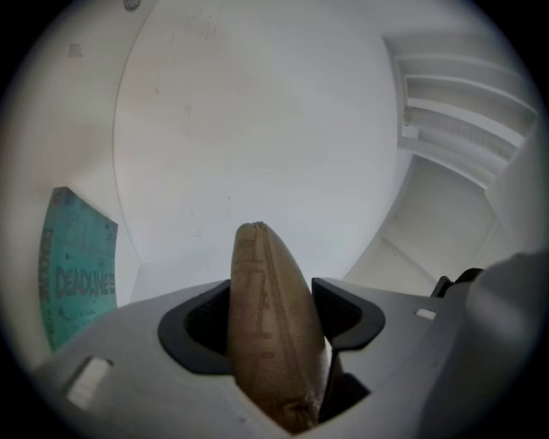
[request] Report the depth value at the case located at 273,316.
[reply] About 0.061 meters from the camera.
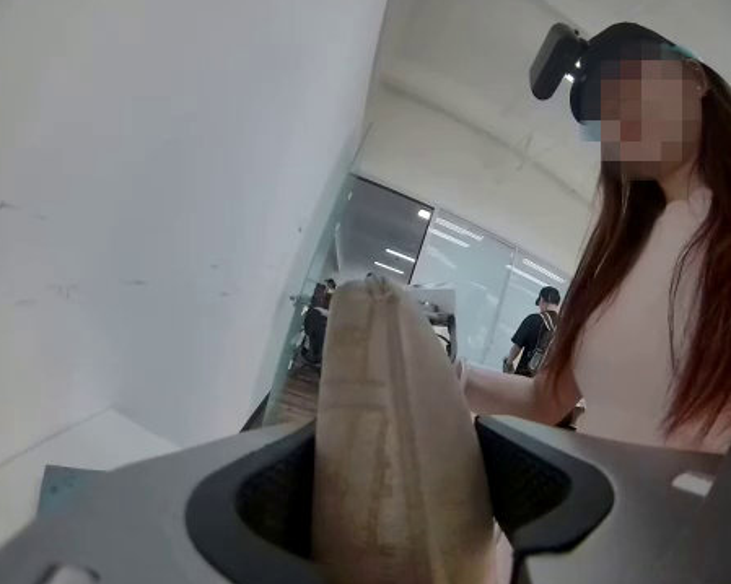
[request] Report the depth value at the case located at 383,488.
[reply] About 0.057 meters from the camera.
